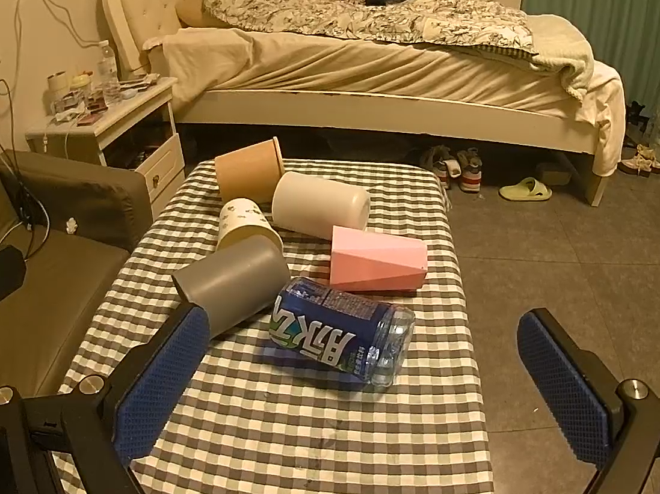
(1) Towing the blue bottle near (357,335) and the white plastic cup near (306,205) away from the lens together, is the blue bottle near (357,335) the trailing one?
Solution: yes
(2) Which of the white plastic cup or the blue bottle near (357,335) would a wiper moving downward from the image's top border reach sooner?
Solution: the white plastic cup
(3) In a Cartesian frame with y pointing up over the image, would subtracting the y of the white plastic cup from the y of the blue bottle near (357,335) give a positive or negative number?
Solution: negative
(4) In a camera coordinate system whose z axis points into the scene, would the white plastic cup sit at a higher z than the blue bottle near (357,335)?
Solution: yes
